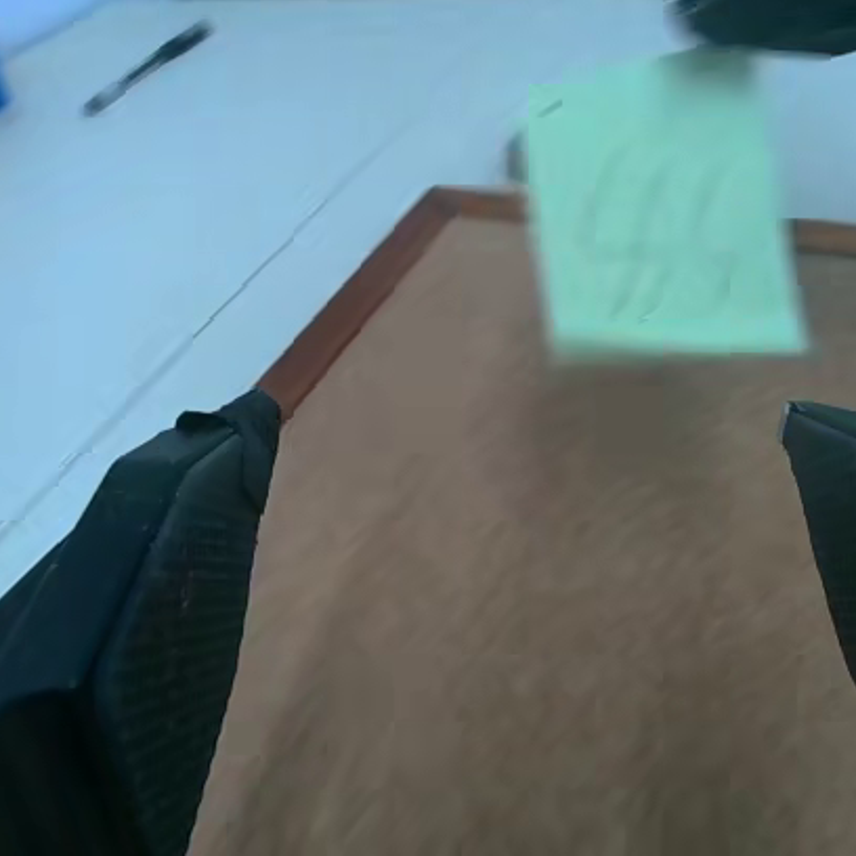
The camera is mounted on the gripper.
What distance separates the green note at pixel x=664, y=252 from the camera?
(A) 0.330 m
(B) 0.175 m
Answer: B
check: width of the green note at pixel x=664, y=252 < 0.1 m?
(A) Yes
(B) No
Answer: A
